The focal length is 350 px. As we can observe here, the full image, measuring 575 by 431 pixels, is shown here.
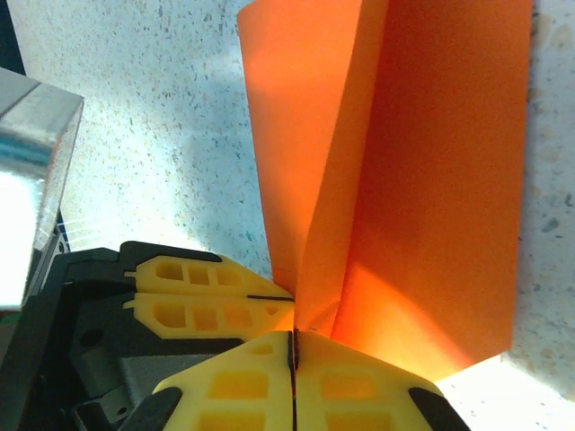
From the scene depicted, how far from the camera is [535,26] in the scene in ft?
0.218

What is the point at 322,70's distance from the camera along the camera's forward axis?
0.343 ft

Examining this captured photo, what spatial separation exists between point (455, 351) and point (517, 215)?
42 mm

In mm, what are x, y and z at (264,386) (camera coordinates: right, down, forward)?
(-5, 33, 70)

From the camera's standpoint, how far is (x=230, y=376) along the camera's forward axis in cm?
7.0

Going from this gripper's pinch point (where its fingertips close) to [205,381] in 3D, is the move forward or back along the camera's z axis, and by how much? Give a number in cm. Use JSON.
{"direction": "back", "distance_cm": 2.8}

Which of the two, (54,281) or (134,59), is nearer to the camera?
(54,281)

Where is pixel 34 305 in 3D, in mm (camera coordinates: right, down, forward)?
(-73, 25, 101)

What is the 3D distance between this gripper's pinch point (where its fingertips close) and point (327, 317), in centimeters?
2.4

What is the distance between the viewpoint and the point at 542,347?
0.261ft

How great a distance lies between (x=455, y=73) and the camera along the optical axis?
78mm

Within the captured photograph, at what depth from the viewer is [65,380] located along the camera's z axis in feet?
0.322

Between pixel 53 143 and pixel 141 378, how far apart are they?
6.9 cm

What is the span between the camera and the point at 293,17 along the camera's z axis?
0.108 metres

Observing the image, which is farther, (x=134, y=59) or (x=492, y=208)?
(x=134, y=59)

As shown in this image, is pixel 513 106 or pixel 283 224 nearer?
pixel 513 106

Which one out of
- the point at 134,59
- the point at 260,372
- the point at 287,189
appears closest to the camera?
the point at 260,372

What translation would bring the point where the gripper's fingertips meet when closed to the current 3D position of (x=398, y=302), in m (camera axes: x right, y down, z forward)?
(0.031, -0.010, 0.011)

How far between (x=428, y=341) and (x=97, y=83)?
11.36 inches

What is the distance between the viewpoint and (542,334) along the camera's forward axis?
79 millimetres

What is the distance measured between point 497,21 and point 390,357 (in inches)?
3.72

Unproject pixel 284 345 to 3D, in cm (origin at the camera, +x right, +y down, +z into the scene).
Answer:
(-0.1, 2.9, 8.0)

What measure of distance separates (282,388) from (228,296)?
7.0 cm

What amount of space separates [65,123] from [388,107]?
0.248 feet

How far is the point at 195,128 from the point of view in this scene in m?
0.173

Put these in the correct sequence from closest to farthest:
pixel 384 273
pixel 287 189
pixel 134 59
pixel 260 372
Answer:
1. pixel 260 372
2. pixel 384 273
3. pixel 287 189
4. pixel 134 59

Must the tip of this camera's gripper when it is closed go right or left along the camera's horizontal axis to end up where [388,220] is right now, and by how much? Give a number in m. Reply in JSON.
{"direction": "right", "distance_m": 0.027}
